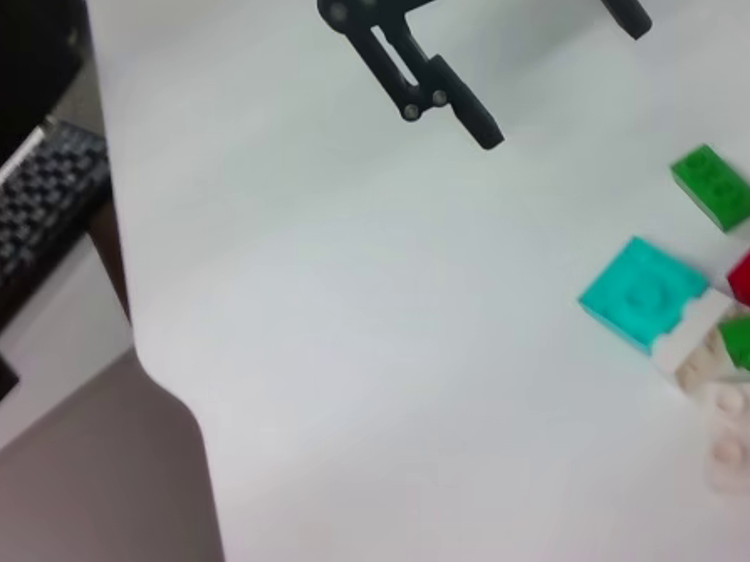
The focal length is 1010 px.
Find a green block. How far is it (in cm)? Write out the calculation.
Position in the image: (705, 176)
Edge pixels: (687, 156), (746, 219)
Size in the image = √((746 - 687)² + (219 - 156)²) = 86 px
Real size ≈ 3.1 cm
Distance from the camera = focal length × real size / size in the image = 1010 × 3.1 / 86 = 36.4 cm
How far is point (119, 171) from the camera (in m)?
0.539
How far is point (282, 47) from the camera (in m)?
0.537
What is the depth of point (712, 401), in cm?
31.3
